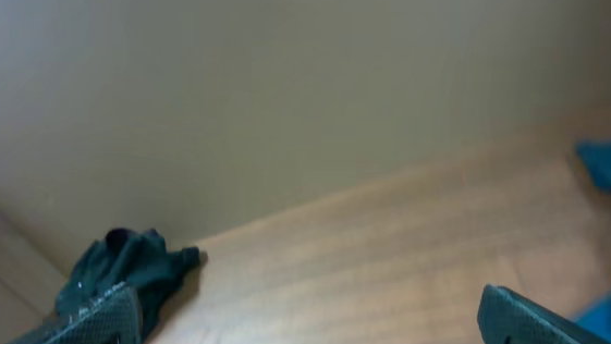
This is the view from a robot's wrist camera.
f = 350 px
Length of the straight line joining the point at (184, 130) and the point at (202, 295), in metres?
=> A straight line from the point at (184, 130) to the point at (202, 295) would be 0.327 metres long.
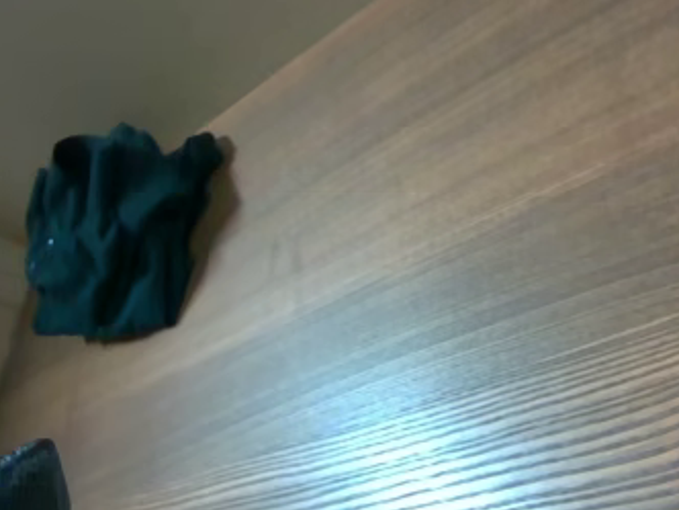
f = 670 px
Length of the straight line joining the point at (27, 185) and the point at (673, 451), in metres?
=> A straight line from the point at (27, 185) to the point at (673, 451) would be 0.998 metres long.
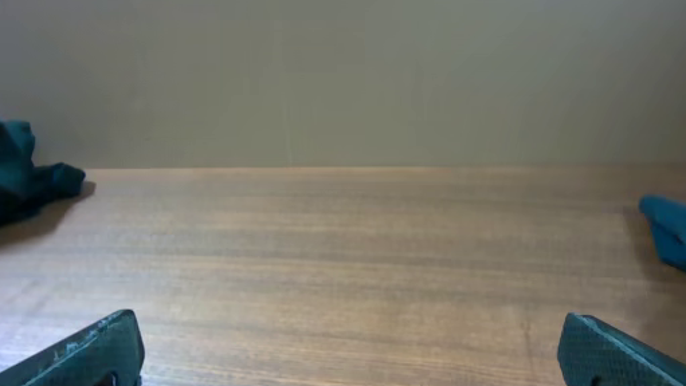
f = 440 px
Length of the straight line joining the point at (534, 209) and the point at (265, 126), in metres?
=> A straight line from the point at (534, 209) to the point at (265, 126) would be 0.383 metres long.
